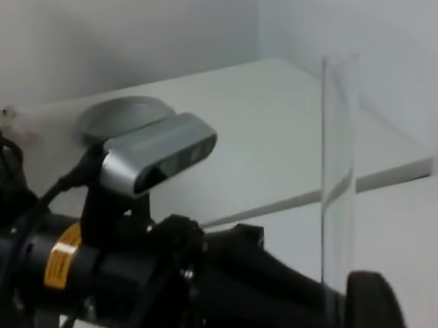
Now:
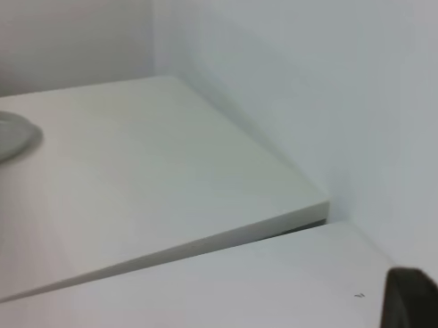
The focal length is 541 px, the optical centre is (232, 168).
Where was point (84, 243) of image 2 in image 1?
[220, 194]
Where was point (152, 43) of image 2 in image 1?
[259, 30]
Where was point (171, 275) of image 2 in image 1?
[293, 217]
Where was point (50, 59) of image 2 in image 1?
[174, 51]
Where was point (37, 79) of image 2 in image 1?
[164, 70]
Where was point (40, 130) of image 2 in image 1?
[173, 110]
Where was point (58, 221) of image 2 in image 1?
[197, 178]
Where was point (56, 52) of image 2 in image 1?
[179, 45]
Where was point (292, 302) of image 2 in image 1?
[399, 237]
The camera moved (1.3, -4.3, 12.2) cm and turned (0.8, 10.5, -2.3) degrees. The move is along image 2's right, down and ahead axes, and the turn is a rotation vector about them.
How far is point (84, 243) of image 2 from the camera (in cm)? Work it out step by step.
Match in image 1: (220, 194)
Lens distortion: small
Without the rotation = (220, 194) rotated by (-0.8, -10.5, 2.3) degrees = (118, 200)
Parallax in y = 200 - 243 = -43 px
Pixels from centre = 200 - 168 = 32 px
Depth = (focal length * move down - pixels from centre * move ahead) / parallax = (541 * (-4.3) - 32 * 12.2) / (-43) = (-2326.3 - 390.4) / (-43) = -2716.7 / (-43) = 63.2 cm
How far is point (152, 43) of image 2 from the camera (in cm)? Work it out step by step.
Match in image 1: (259, 30)
Lens distortion: small
Without the rotation = (259, 30) rotated by (-0.8, -10.5, 2.3) degrees = (165, 36)
Parallax in x = 165 - 152 = 13 px
Pixels from centre = 165 - 232 = -67 px
Depth = (focal length * move right - pixels from centre * move ahead) / parallax = (541 * 1.3 - (-67) * 12.2) / 13 = (703.3 - (-817.4)) / 13 = 1520.7 / 13 = 117.0 cm
